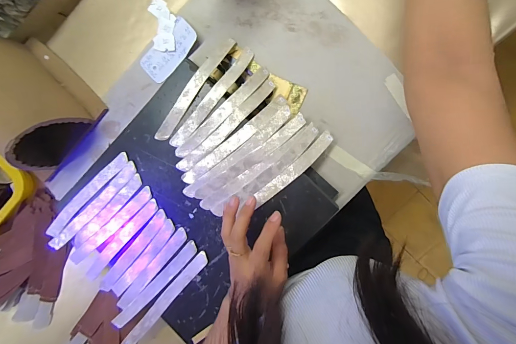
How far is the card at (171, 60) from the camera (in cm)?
45.7
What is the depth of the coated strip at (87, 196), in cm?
43.7
